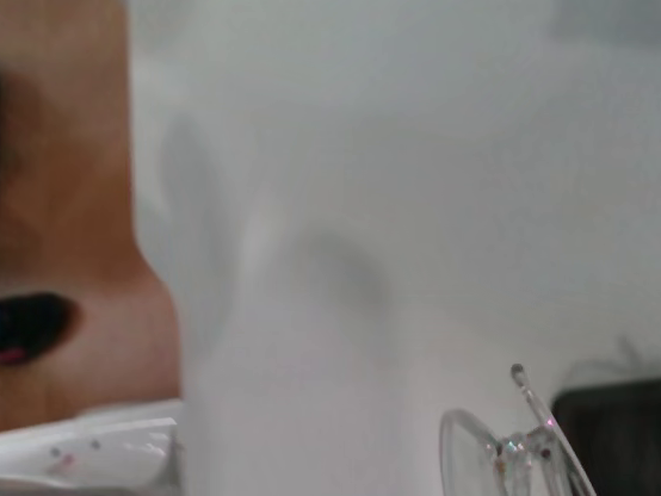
Query: Give a pixel on a dark case, and its distance along the optical axis in cm.
Result: (643, 454), 30 cm
Query: For this image, determine the depth of point (347, 33). Answer in cm. A rough figure will do. Reply in plain English.
Result: Looking through the camera, point (347, 33) is about 40 cm away.
Query: how much farther is point (26, 23) compared to point (479, 85)
Answer in cm. A rough figure will do. Reply in plain English.
Result: Point (26, 23) sits deeper in the scene than point (479, 85), by 85 cm.
